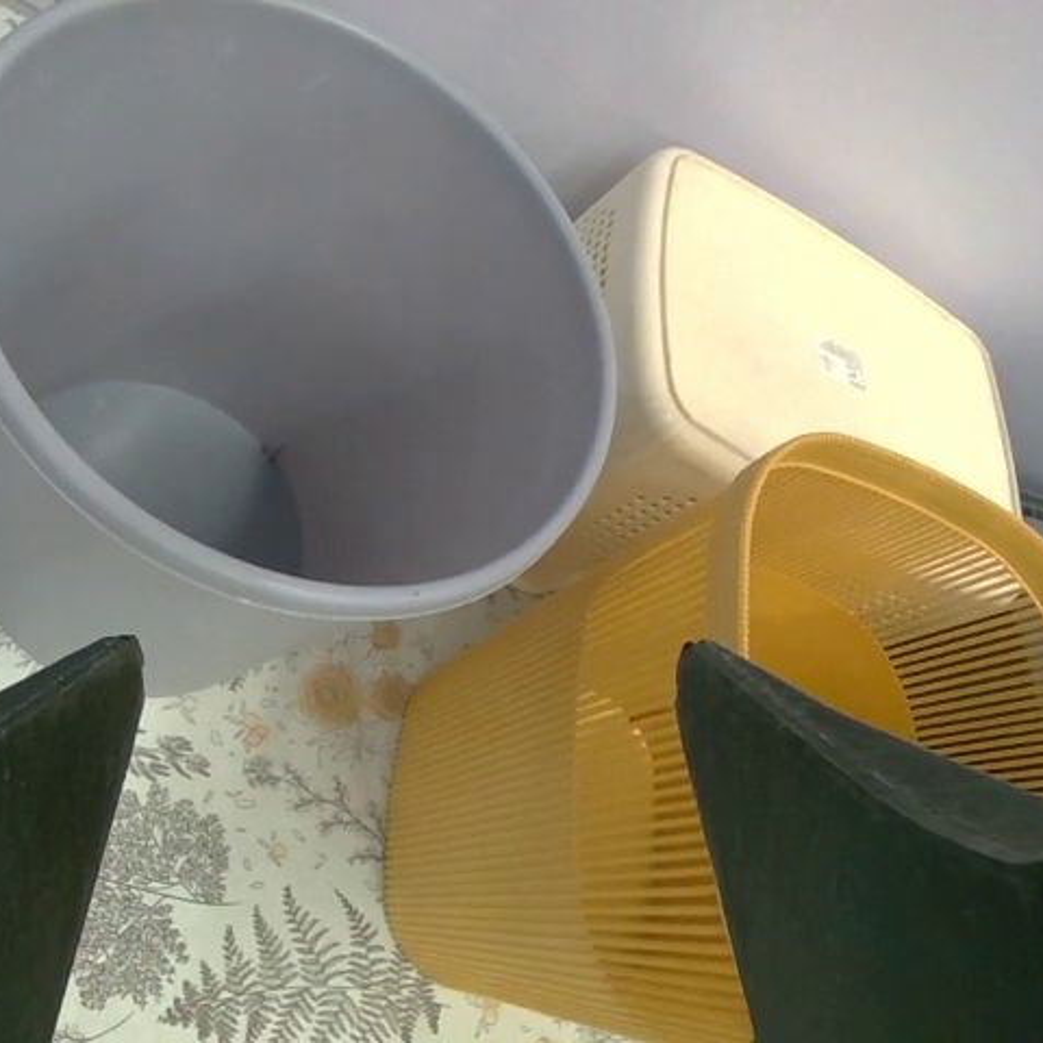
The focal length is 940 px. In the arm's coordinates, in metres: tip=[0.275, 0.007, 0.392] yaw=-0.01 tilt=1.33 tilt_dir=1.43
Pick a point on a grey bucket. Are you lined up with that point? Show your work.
Grey bucket: at (268, 292)
Where the gripper would land, going straight down: (51, 854)
Gap right in the image ≈ 0.047 m
Gap up in the image ≈ 0.272 m
Image right, in the arm's axes = (cos(yaw), sin(yaw)) = (cos(-0.01), sin(-0.01)) = (1.000, -0.010)
Image up, in the arm's axes = (-sin(yaw), cos(yaw)) = (0.010, 1.000)
Move = gap right × image right + gap up × image up = 0.047 × (1.000, -0.010) + 0.272 × (0.010, 1.000) = (0.050, 0.272) m
Goal = tip + move = (0.275, 0.007) + (0.050, 0.272) = (0.325, 0.279) m
Distance to move = √(0.050² + 0.272²) = 0.277 m
Lined up (within 0.02 m)? 0.277 ≥ 0.02, so no
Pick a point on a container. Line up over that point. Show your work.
Container: at (850, 570)
Where the gripper would land, going straight down: (51, 854)
Gap right in the image ≈ 0.305 m
Gap up in the image ≈ 0.121 m
Image right, in the arm's axes = (cos(yaw), sin(yaw)) = (cos(-0.01), sin(-0.01)) = (1.000, -0.010)
Image up, in the arm's axes = (-sin(yaw), cos(yaw)) = (0.010, 1.000)
Move = gap right × image right + gap up × image up = 0.305 × (1.000, -0.010) + 0.121 × (0.010, 1.000) = (0.306, 0.118) m
Goal = tip + move = (0.275, 0.007) + (0.306, 0.118) = (0.581, 0.125) m
Distance to move = √(0.306² + 0.118²) = 0.328 m
Lined up already (within 0.02 m)? 0.328 ≥ 0.02, so no
